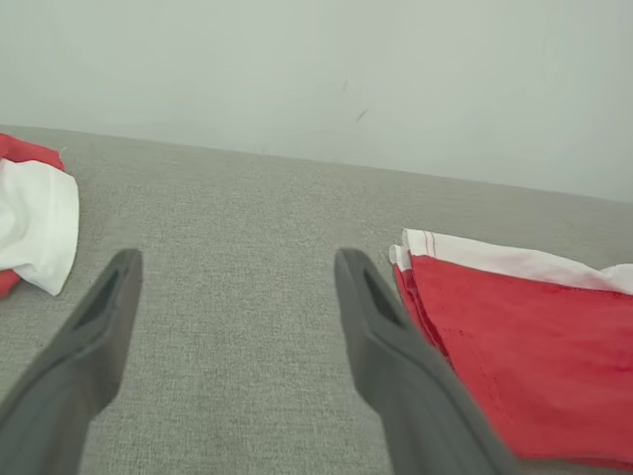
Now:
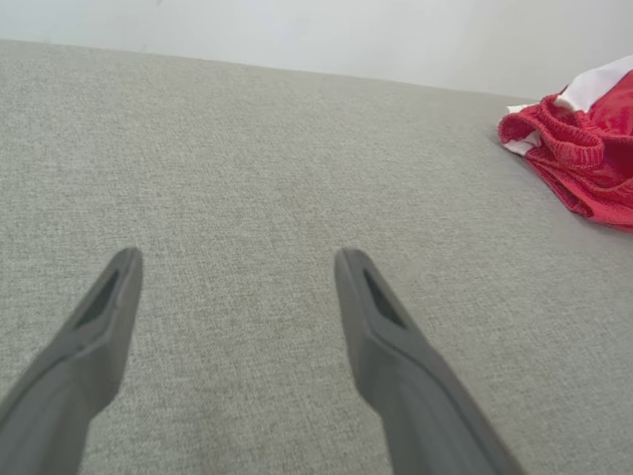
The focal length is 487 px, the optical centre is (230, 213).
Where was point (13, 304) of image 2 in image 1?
[315, 361]
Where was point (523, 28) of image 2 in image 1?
out of view
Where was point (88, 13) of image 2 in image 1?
[298, 125]
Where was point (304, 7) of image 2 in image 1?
[490, 121]
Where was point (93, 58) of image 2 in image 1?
[321, 171]
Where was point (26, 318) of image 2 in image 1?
[325, 373]
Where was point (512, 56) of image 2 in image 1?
out of view
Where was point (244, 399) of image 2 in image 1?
hidden
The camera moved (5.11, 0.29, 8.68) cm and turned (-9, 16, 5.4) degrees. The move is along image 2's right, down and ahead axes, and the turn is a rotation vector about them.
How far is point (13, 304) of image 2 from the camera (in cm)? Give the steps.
In image 1: (315, 361)
Lens distortion: small
With the camera's turn undone = (315, 361) rotated by (9, -16, -5.4) degrees = (187, 277)
Shift in x = 187 - 13 = 174 px
Pixels from centre = 187 - 230 = -43 px
Depth = (focal length * move right - pixels from centre * move ahead) / shift = (487 * 5.11 - (-43) * 8.68) / 174 = (2488.57 - (-373.24)) / 174 = 2861.81 / 174 = 16.4 cm
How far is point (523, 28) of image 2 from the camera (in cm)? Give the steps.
In image 1: out of view, so can't triangulate
Depth ≈ 72.2 cm
